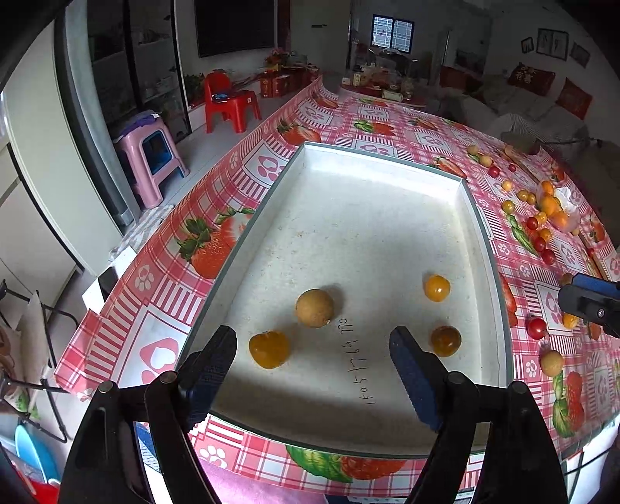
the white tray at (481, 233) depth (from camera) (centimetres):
19.2
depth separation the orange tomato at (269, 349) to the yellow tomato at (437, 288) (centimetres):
3.9
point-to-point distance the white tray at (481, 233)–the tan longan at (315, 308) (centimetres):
18.0
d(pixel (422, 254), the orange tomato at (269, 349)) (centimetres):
16.0
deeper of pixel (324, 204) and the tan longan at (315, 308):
pixel (324, 204)
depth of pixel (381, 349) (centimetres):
15.4
